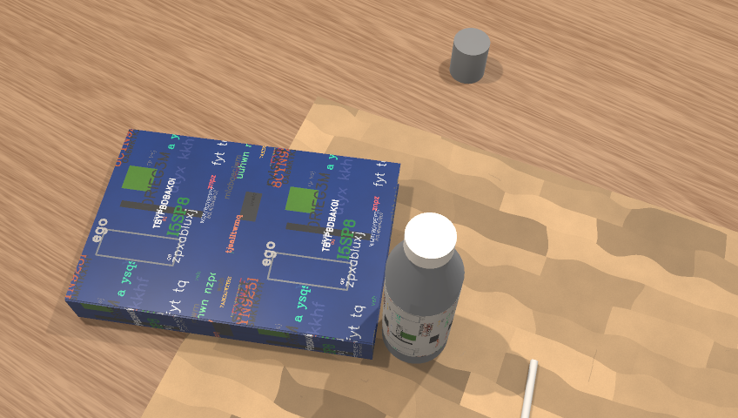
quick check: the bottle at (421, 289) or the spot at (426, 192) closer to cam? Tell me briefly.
It looks like the bottle at (421, 289) is nearer.
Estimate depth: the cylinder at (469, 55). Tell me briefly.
Estimated at 25.8 inches.
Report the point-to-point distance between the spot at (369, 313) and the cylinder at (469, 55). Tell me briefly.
About 9.9 inches apart.
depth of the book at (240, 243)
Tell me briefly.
22.3 inches from the camera.
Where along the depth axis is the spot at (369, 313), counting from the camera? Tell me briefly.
Looks like 21.2 inches.
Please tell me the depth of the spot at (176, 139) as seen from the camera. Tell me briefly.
I'd say 24.1 inches.
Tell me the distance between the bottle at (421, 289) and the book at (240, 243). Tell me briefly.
approx 6.7 inches
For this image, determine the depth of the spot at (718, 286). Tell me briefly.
Around 23.1 inches.
